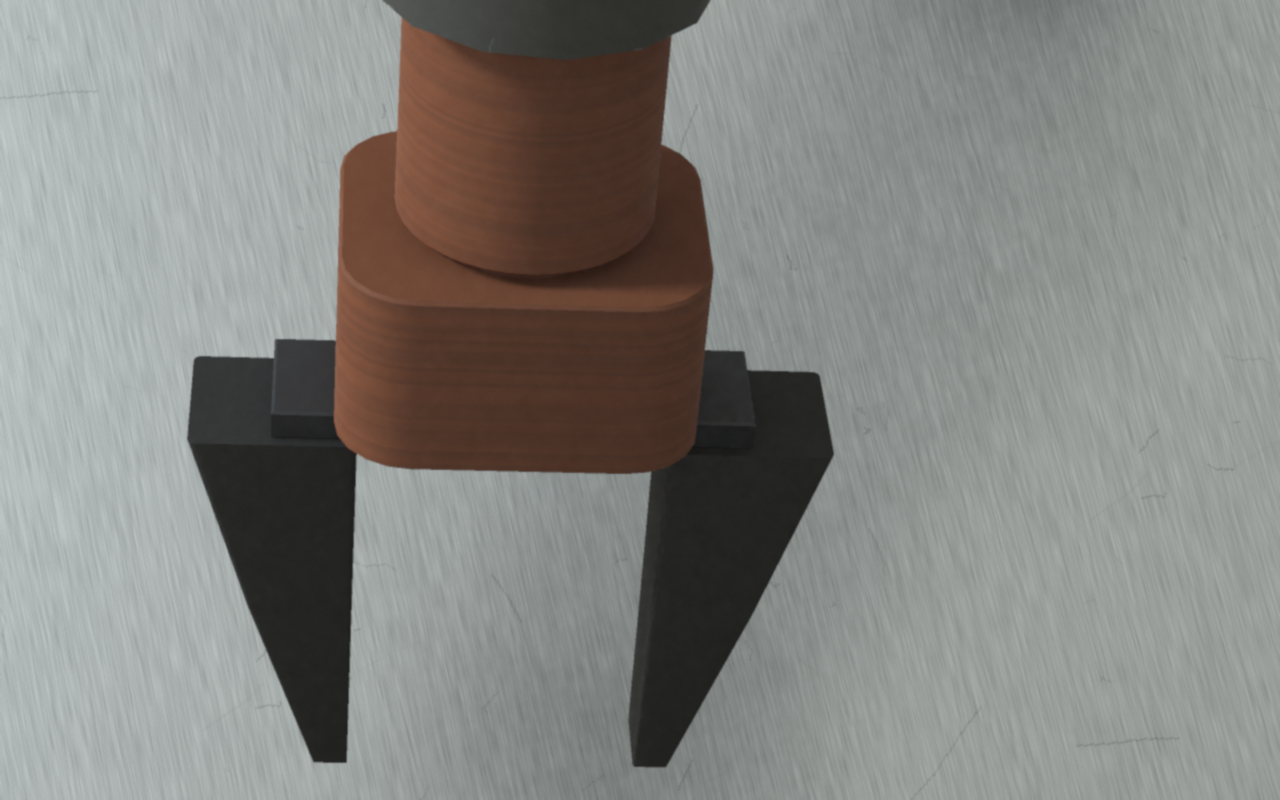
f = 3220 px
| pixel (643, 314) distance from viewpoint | 54.6 cm |
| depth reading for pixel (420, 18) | 51.6 cm |
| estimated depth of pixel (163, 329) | 97.0 cm |
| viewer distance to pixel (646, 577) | 61.8 cm |
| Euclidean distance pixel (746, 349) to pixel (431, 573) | 11.6 cm |
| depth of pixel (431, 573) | 95.2 cm |
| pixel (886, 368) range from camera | 96.6 cm |
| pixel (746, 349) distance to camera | 96.7 cm |
